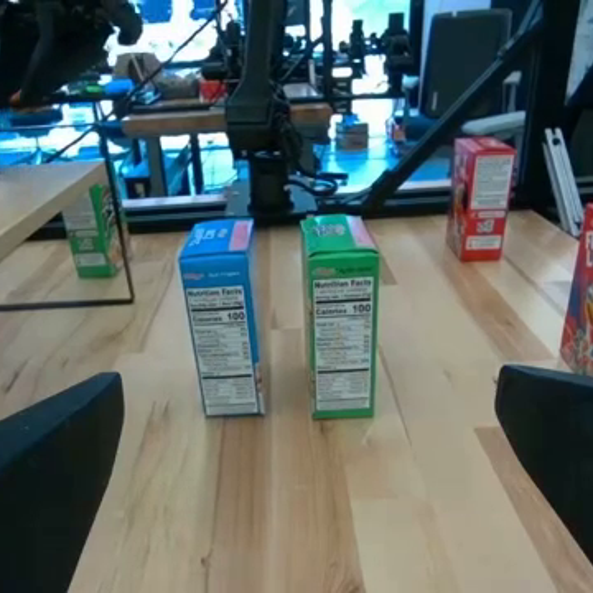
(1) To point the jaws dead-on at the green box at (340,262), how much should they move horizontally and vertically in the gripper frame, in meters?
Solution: right by 0.039, down by 0.033
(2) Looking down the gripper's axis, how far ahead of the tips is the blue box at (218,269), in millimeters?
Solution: 227
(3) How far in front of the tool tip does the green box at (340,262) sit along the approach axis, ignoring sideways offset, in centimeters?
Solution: 21.8
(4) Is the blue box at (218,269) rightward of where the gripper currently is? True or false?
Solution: False.
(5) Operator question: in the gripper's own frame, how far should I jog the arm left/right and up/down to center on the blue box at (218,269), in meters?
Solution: left by 0.036, down by 0.040
